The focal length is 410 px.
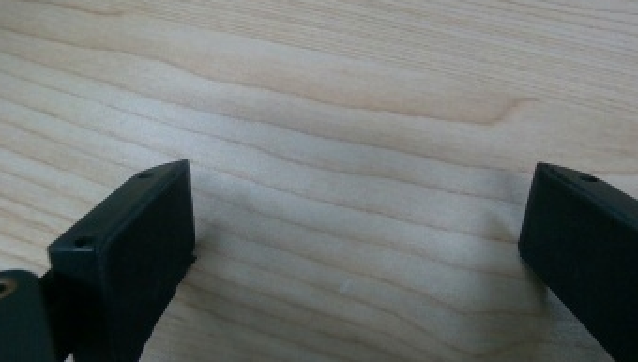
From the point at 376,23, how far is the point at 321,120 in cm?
4.3

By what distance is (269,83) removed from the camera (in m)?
0.124

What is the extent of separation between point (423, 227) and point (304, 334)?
1.53 inches

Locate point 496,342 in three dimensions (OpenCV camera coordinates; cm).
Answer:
(4.0, 3.6, 9.2)

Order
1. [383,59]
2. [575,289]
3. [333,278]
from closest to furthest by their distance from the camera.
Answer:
[575,289] → [333,278] → [383,59]

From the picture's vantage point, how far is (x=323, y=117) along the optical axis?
0.388 ft

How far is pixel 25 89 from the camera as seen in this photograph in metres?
0.123

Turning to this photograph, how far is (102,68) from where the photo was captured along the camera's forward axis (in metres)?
0.127

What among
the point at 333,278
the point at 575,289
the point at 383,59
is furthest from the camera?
the point at 383,59

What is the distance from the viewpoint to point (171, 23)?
0.443 ft

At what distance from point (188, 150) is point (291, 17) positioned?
0.059m

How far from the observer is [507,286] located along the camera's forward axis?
0.097m

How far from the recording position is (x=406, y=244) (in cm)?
10.2

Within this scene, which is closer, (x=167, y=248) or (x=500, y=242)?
(x=167, y=248)

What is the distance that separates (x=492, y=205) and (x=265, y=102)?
6.9cm

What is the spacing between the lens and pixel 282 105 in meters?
0.120

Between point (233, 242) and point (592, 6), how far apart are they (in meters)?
0.142

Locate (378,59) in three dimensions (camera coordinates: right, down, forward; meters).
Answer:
(0.019, -0.039, 0.128)

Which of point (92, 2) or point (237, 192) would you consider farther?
point (92, 2)

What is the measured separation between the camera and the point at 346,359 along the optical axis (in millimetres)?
91

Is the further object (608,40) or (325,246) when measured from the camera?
(608,40)

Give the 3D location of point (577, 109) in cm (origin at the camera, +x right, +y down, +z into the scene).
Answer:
(7.6, -2.1, 11.9)

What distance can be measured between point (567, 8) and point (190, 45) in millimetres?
128
